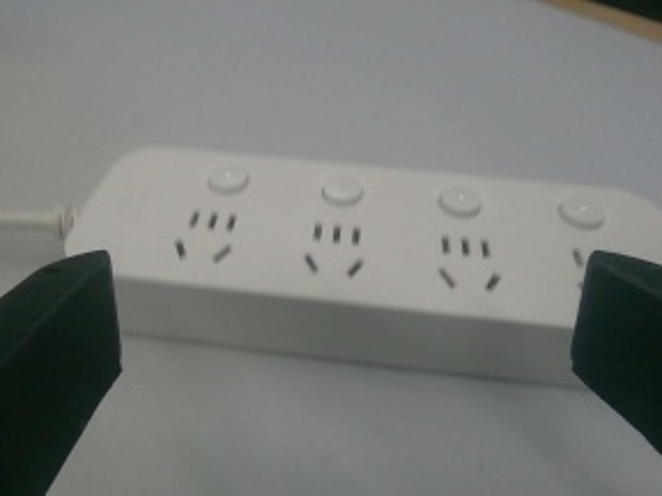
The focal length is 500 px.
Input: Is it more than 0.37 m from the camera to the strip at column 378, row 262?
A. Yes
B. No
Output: B
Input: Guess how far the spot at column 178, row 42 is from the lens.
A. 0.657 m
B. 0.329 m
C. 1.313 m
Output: B
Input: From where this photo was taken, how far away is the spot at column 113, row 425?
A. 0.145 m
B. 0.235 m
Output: A
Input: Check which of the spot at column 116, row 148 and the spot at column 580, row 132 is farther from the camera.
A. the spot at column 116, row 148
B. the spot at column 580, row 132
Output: B
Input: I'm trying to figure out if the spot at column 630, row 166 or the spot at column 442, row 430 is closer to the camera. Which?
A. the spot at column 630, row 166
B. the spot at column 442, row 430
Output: B
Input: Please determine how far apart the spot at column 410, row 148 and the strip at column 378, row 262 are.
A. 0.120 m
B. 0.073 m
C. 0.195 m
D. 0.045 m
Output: A
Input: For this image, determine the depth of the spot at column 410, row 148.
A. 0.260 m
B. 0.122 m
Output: A
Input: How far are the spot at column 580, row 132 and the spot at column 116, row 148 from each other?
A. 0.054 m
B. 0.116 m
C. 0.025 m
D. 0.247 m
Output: D
